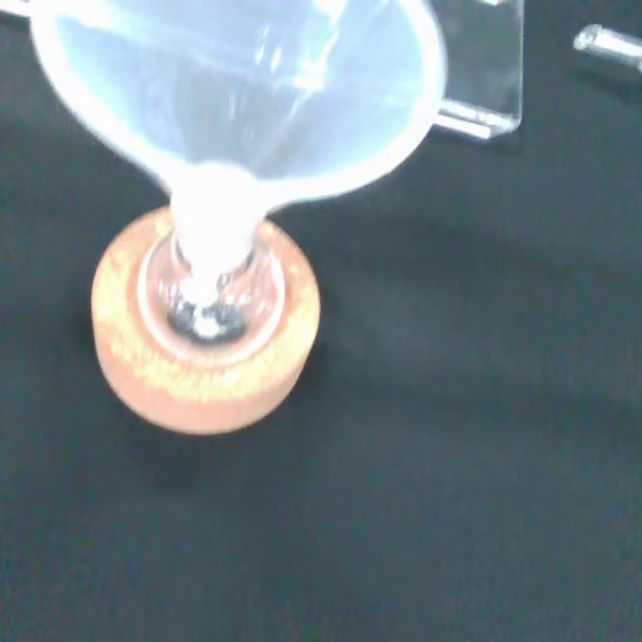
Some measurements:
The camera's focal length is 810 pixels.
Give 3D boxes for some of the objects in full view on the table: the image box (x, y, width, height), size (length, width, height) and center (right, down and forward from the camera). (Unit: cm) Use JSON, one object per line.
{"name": "round cork stand", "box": [91, 207, 229, 228], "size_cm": [7.7, 7.3, 3.1], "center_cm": [-4.1, 0.2, 29.9]}

